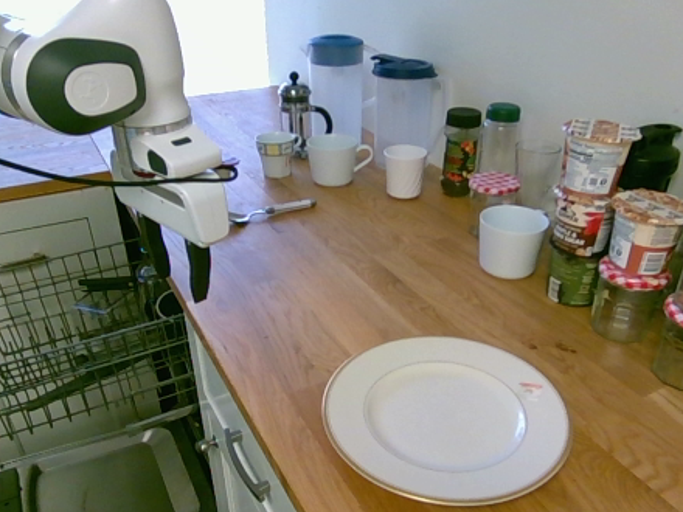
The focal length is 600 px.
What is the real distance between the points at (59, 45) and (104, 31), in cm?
4.9
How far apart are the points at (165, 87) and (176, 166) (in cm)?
8.3
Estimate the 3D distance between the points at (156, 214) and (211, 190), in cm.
10.7
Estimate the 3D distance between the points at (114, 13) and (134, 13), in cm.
1.9
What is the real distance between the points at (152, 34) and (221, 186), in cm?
16.0
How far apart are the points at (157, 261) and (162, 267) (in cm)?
1.2
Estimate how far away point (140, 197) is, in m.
0.727
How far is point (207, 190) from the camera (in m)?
0.643
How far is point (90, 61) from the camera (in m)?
0.538
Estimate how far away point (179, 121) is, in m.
0.650
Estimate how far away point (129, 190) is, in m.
0.740
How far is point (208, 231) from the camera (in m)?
0.657
